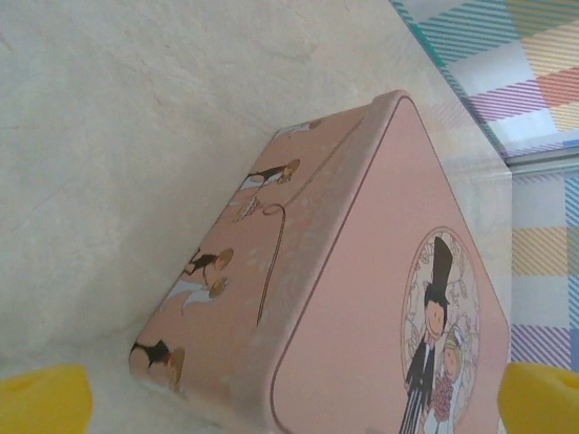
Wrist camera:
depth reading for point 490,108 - 62.5cm
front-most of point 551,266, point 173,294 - point 173,294
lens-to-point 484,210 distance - 59.5cm
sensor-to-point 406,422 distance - 18.8cm
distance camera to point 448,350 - 23.1cm
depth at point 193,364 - 15.1cm
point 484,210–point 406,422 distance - 47.9cm
